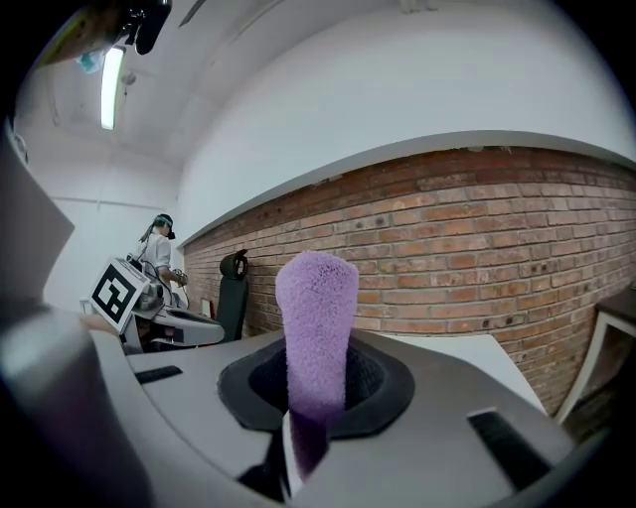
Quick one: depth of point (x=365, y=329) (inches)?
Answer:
Roughly 22.9 inches.
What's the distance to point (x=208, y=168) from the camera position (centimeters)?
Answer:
Roughly 119.5 centimeters.
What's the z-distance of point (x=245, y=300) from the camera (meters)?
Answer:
Roughly 0.652 meters.
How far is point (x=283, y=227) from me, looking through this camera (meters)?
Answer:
Roughly 0.826 meters.
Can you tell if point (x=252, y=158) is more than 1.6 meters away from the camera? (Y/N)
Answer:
N.
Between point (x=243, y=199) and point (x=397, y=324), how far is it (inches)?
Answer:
Roughly 39.5 inches.
